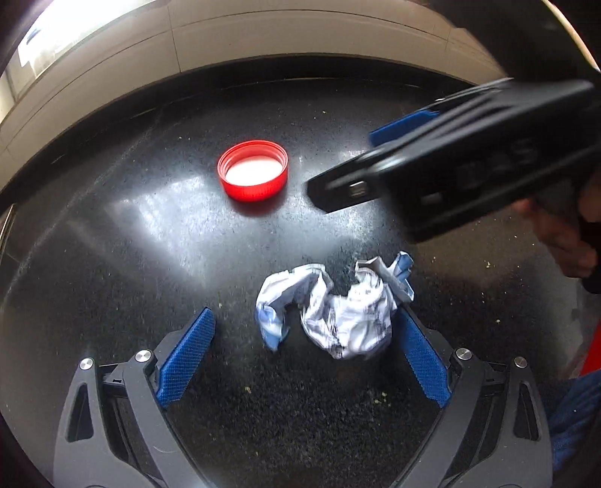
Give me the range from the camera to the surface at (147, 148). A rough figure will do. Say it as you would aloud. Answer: nineteen centimetres
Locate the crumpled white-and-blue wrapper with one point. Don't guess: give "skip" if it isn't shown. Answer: (338, 311)
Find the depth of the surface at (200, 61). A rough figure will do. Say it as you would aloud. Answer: twenty-two centimetres
